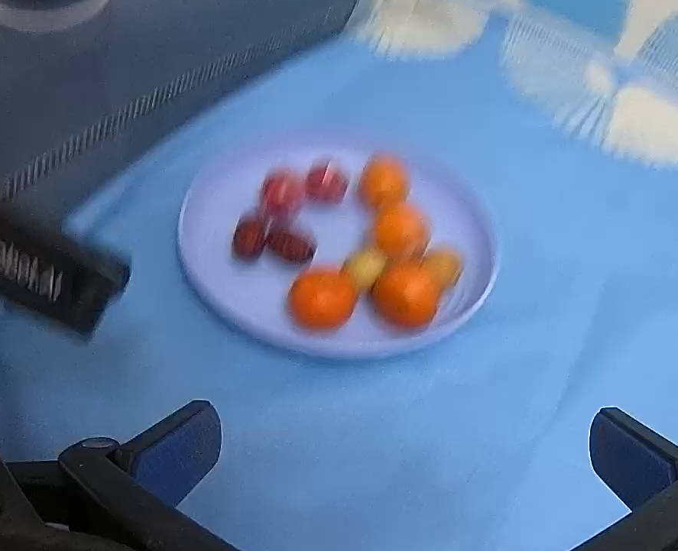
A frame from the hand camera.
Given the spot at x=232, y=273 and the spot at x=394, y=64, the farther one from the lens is the spot at x=394, y=64.
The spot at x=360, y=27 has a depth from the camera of 61.4cm.
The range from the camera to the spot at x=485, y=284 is 33.2cm.
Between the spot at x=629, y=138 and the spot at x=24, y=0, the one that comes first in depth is the spot at x=24, y=0.
